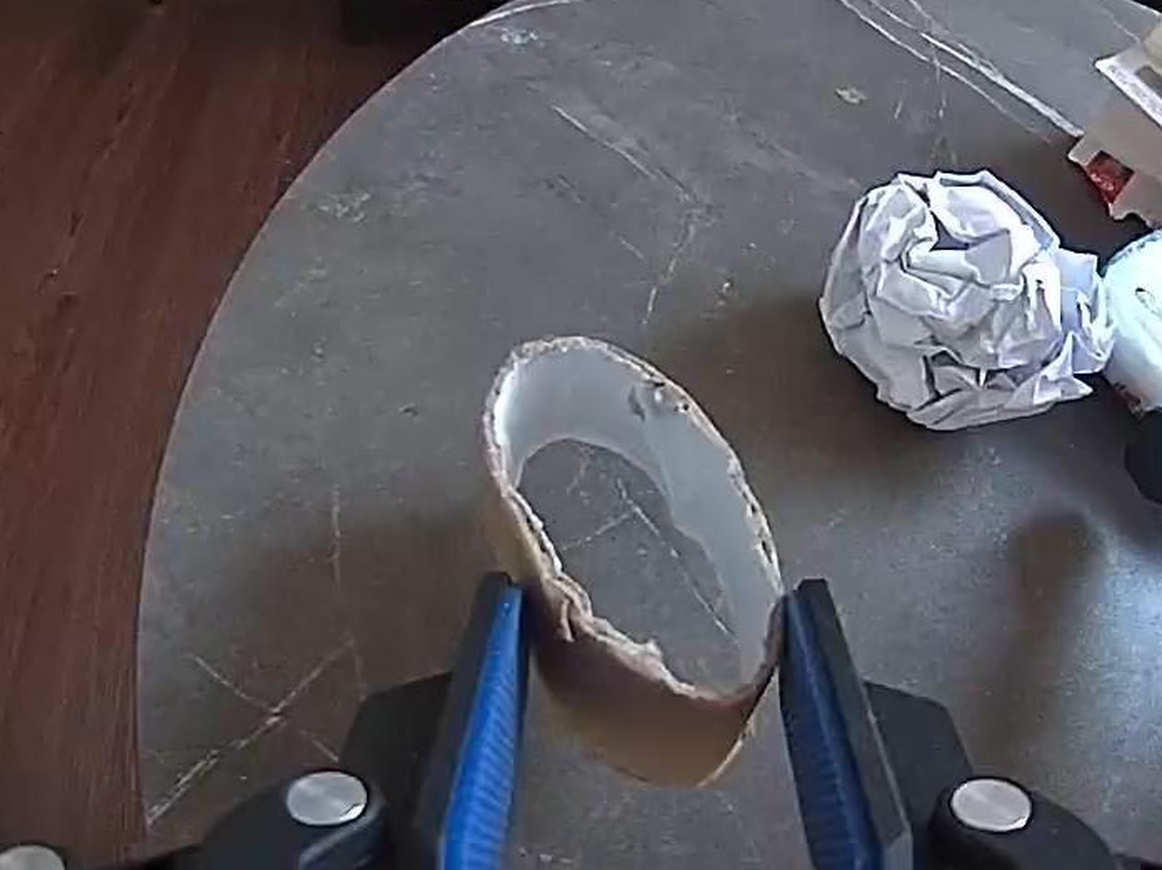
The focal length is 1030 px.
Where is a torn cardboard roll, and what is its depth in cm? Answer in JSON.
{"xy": [664, 729], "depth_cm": 11.3}
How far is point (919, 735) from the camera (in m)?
0.092
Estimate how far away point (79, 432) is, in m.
0.725
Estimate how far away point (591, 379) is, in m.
0.143
